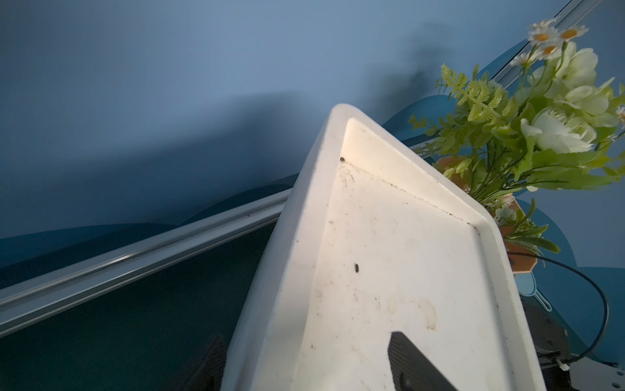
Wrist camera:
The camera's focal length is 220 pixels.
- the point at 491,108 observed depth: 253mm.
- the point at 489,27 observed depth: 367mm.
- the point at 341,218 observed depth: 159mm.
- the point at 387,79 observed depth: 330mm.
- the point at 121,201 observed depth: 236mm.
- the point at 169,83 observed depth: 174mm.
